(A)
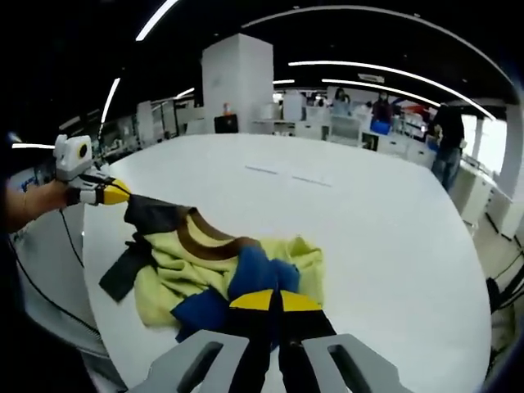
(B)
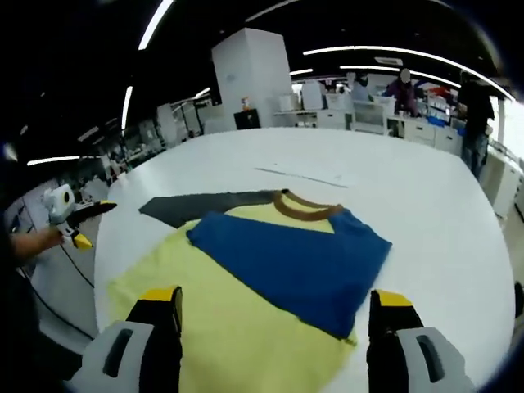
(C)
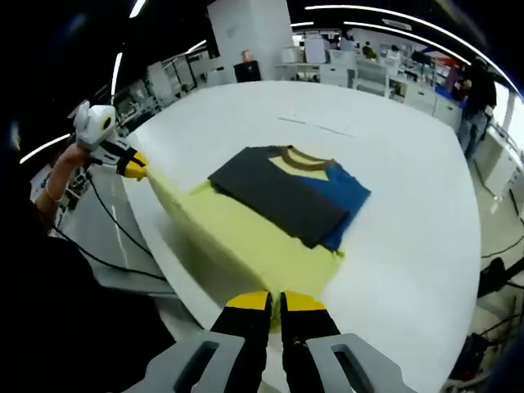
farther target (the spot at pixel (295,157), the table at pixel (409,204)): The spot at pixel (295,157)
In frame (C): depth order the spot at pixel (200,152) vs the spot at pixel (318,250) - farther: The spot at pixel (200,152)
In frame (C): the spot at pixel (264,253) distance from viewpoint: 10 inches
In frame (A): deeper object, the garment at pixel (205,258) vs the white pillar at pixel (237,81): The white pillar
